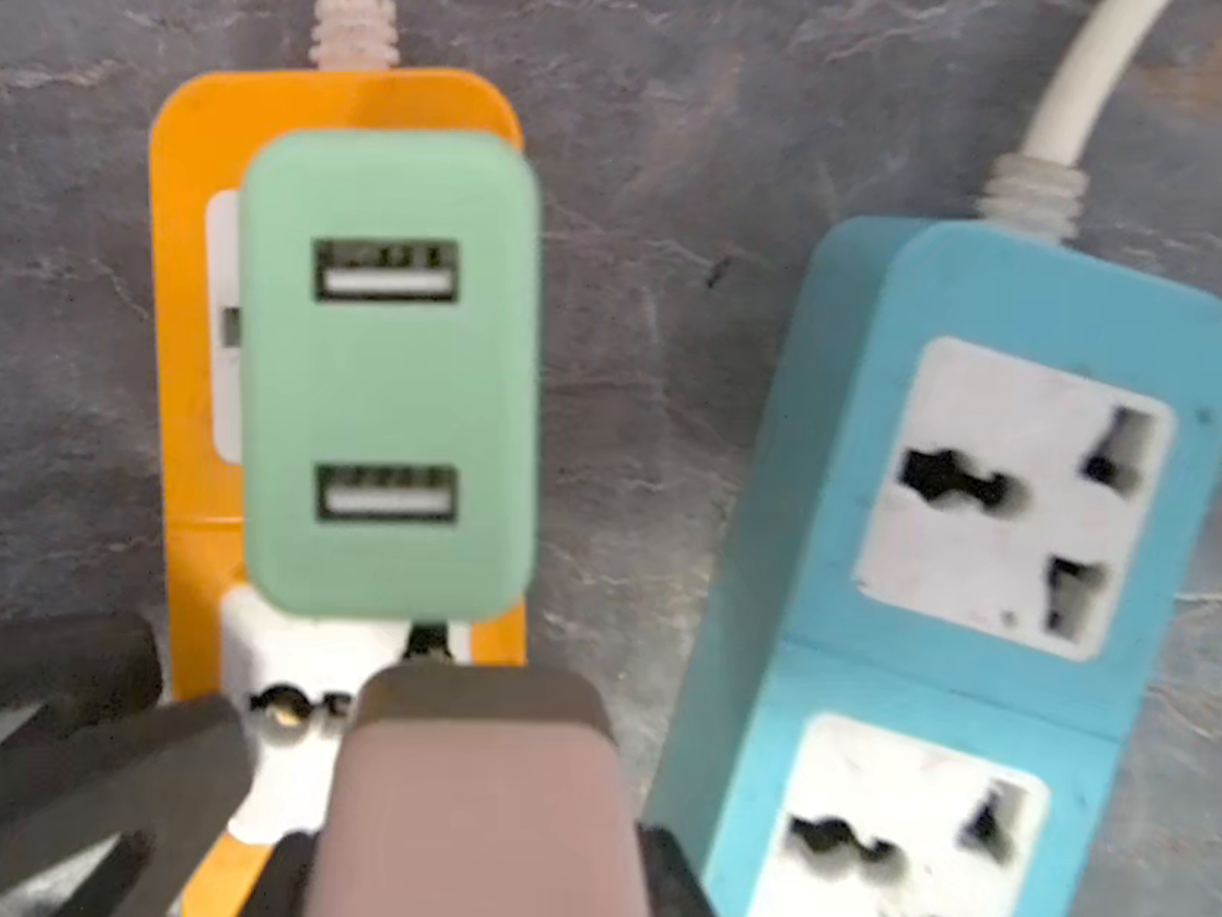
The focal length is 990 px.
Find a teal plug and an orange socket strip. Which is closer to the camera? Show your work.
Teal plug: pixel (386, 228), depth ≈ 8.3 cm
Orange socket strip: pixel (231, 112), depth ≈ 12.8 cm
Depths: 8.3 < 12.8
Closer to the camera: teal plug
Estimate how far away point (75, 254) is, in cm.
16.1
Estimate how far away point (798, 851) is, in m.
0.135
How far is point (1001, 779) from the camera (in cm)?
13.3
